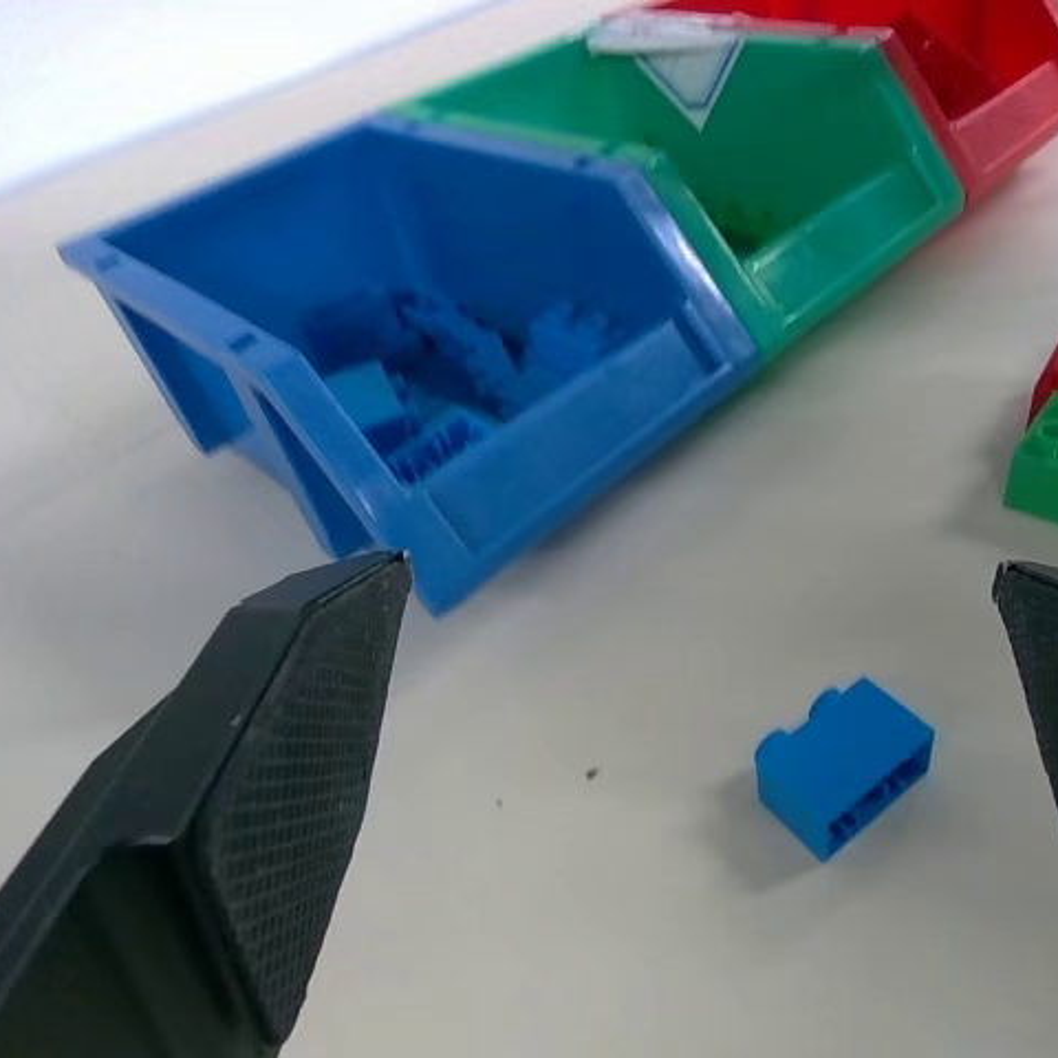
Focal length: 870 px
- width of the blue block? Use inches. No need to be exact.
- The blue block: about 1 inch.
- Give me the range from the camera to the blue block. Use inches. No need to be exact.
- 7 inches from the camera.
